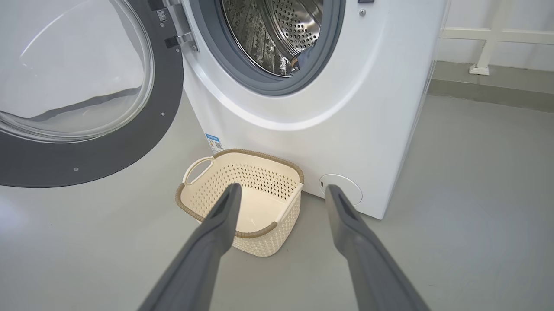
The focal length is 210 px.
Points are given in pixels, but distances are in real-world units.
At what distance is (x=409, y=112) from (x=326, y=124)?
13.5 centimetres

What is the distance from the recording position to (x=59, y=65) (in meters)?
0.329

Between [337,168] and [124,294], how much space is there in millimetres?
536

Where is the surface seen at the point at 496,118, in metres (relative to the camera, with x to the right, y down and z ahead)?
(0.744, -0.121, 0.688)

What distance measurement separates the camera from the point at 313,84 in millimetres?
379

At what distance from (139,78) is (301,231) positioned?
0.472 m

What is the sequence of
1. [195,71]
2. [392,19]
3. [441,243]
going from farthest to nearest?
1. [195,71]
2. [441,243]
3. [392,19]

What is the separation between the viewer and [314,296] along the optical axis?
0.386 metres

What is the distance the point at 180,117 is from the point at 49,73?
69.9cm

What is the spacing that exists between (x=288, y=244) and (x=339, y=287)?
13.1 centimetres

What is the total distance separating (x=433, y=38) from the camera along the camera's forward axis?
0.233 metres

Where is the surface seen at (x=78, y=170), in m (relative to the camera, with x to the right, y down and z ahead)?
(-0.393, 0.034, 0.412)

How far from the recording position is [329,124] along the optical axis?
0.387 metres

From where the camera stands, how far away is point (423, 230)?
447mm

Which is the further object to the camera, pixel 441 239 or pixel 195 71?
pixel 195 71

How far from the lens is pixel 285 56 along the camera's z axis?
578mm

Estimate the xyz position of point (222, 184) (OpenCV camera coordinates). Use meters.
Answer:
(-0.149, 0.085, 0.595)

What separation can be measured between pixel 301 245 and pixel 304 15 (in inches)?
22.89

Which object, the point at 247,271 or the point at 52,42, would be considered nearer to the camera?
the point at 52,42

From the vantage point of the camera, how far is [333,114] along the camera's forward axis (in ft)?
1.221

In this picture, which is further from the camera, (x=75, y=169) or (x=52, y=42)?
(x=75, y=169)

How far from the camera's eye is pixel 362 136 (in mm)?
361

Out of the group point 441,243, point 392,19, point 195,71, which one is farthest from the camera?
point 195,71
